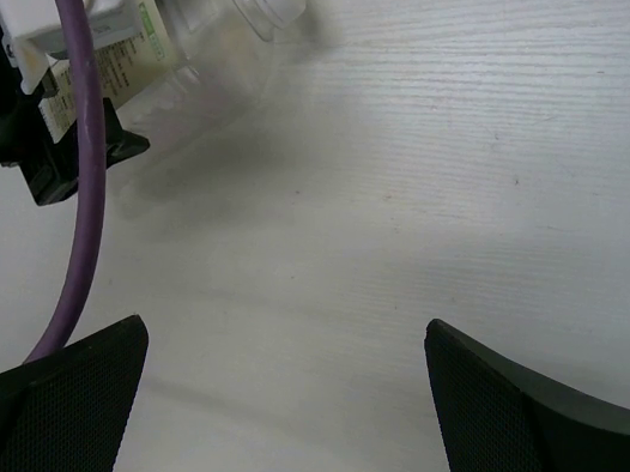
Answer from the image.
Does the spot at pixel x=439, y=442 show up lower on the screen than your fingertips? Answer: Yes.
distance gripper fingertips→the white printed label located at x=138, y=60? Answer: 0.215 m.
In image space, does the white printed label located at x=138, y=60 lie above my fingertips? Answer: Yes.
